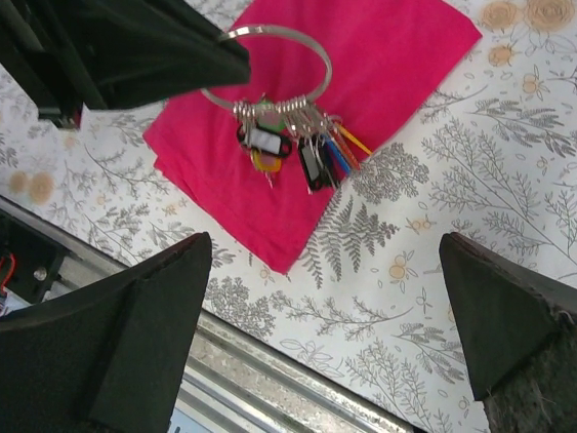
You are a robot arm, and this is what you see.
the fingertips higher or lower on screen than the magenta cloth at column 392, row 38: lower
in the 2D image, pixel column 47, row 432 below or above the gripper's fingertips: below
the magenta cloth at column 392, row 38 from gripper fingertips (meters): 0.274
